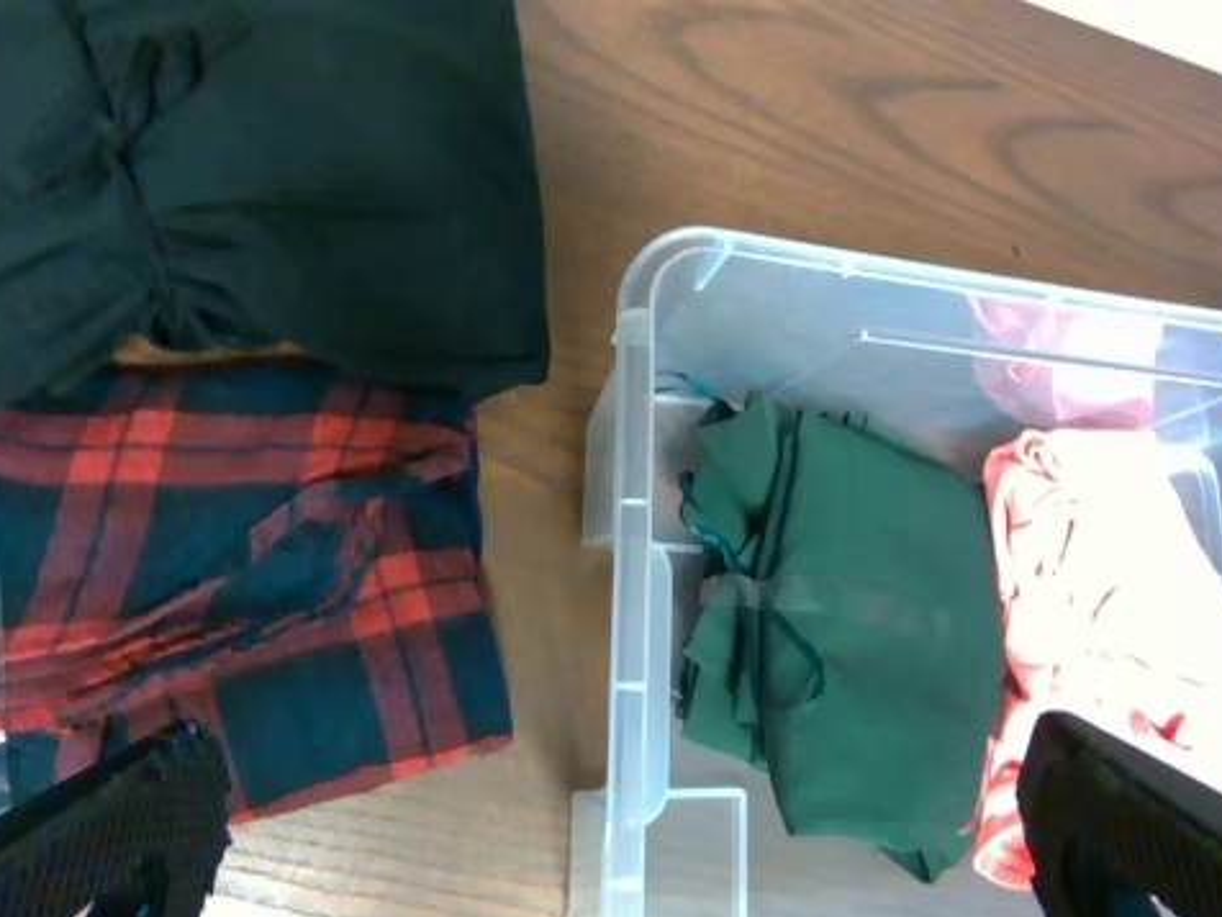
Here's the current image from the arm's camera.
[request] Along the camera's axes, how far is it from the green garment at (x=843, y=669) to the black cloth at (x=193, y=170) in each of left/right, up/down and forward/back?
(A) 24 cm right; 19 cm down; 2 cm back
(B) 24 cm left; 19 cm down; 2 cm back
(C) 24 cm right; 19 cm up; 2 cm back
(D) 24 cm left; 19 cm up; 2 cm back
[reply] (D)
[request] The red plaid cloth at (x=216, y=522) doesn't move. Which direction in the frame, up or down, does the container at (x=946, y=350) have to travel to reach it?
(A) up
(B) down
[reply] (B)
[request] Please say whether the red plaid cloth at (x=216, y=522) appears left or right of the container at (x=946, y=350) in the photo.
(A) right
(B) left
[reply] (B)
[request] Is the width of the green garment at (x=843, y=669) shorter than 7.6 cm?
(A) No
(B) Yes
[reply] (A)
